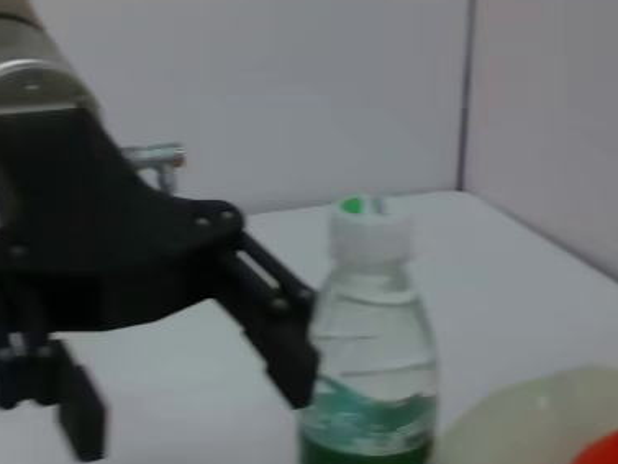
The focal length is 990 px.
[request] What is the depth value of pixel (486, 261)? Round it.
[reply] 31 inches
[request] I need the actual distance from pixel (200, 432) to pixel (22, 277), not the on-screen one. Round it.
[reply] 11 inches
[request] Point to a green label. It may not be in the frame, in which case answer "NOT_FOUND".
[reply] (366, 422)
